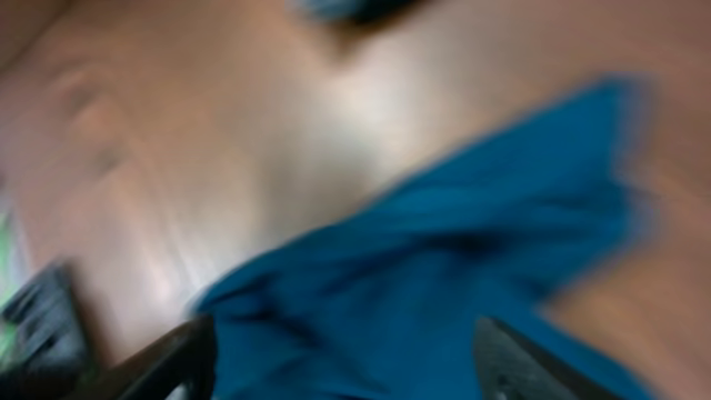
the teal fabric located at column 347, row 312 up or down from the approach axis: down
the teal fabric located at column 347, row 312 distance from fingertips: 8 in
